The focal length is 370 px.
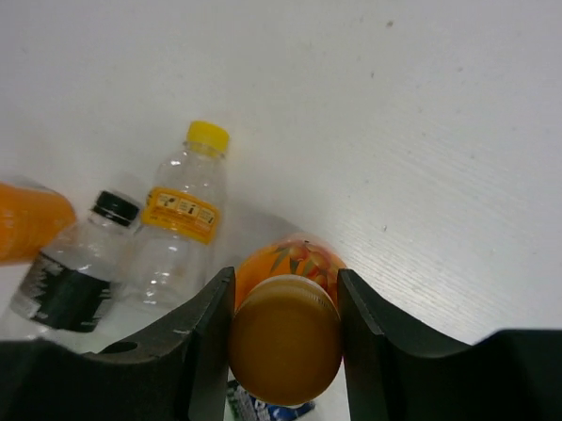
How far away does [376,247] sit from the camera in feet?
0.979

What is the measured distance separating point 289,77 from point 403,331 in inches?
10.71

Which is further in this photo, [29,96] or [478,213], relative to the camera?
[29,96]

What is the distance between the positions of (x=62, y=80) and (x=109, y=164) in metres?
0.088

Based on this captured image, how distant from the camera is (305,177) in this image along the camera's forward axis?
30.7cm

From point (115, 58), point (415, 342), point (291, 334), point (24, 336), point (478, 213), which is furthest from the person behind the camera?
point (115, 58)

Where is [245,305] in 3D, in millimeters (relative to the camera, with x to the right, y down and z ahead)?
(-12, 31, 122)

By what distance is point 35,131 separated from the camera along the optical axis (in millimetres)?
330

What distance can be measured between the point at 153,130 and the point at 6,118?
0.136 meters

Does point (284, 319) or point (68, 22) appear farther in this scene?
point (68, 22)

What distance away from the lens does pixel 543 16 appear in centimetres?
30.0

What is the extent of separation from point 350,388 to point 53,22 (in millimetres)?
387

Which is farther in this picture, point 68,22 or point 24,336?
point 68,22

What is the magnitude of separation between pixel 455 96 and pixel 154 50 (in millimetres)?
259

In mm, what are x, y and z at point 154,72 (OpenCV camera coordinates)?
(-109, -120, 325)

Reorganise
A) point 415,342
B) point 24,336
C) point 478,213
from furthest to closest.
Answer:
point 478,213 → point 24,336 → point 415,342

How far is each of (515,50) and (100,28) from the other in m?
0.356

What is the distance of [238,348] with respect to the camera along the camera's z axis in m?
0.116

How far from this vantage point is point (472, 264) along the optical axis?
0.291m

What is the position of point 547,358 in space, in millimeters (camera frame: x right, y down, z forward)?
(24, 13, 32)

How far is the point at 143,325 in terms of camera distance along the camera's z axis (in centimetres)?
31.1

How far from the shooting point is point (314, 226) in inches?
11.96

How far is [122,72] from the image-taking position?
327 millimetres
